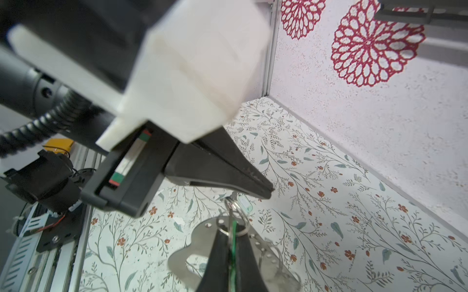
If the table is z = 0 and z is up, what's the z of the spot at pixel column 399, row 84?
20.4 cm
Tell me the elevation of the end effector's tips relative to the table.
26.8 cm
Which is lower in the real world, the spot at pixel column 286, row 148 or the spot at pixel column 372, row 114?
the spot at pixel column 286, row 148
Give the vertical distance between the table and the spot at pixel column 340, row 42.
25.9 cm
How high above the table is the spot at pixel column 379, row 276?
0.0 cm
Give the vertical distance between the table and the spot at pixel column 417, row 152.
8.3 cm
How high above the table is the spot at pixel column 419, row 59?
26.0 cm
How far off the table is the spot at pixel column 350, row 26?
29.8 cm
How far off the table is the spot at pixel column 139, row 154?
30.7 cm
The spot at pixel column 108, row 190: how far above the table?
30.0 cm
